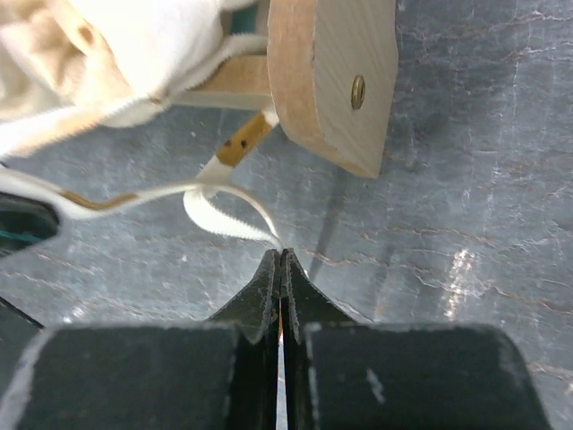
depth order the wooden footboard at <331, 81> vs pixel <521, 329> - farther:
pixel <521, 329>
depth reading for pixel <105, 28>:
4 in
distance from pixel <94, 193> to the wooden footboard at <331, 81>:
11 in
3D dist pixel <404, 291> to pixel <105, 28>:
8 in
pixel <94, 193> compared to pixel <396, 303>, nearer:
pixel <396, 303>
